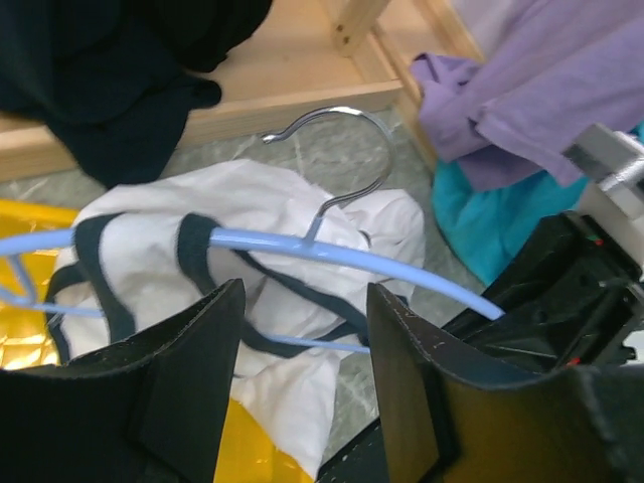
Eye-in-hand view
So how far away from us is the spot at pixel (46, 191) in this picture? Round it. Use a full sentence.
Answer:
Measured from the camera, the spot at pixel (46, 191) is 36 cm away.
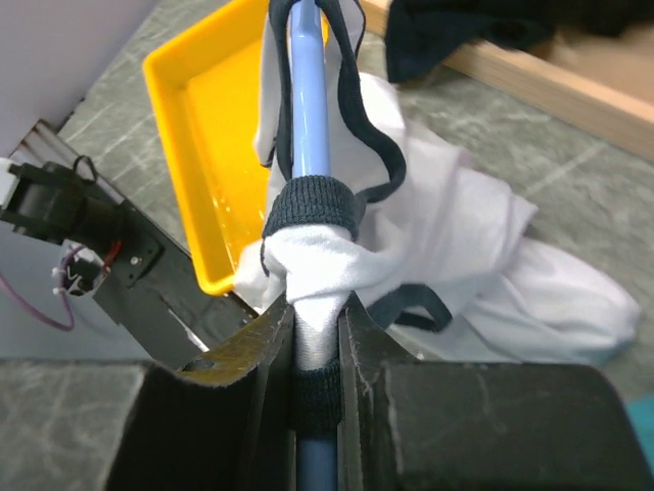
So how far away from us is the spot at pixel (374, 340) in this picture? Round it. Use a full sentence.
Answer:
Measured from the camera, the spot at pixel (374, 340) is 9 cm away.
